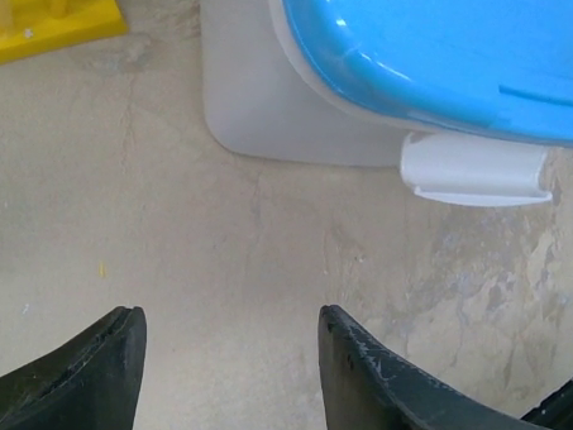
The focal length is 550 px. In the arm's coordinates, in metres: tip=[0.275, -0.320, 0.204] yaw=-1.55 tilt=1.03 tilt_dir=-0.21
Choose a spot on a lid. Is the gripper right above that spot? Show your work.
Lid: pixel (531, 28)
Going straight down, the gripper lands at: (128, 310)
Error right in the picture ≈ 0.119 m
Error up in the picture ≈ 0.108 m
Picture right, in the arm's axes = (cos(yaw), sin(yaw)) = (cos(-1.55), sin(-1.55)) = (0.021, -1.000)
Picture up, in the arm's axes = (-sin(yaw), cos(yaw)) = (1.000, 0.021)
Move = error right × picture right + error up × picture up = 0.119 × (0.021, -1.000) + 0.108 × (1.000, 0.021) = (0.110, -0.117) m
Goal = tip + move = (0.275, -0.320) + (0.110, -0.117) = (0.385, -0.437) m
Length of the move = √(0.110² + (-0.117)²) = 0.161 m
Lined up (within 0.02 m)? 0.161 ≥ 0.02, so no
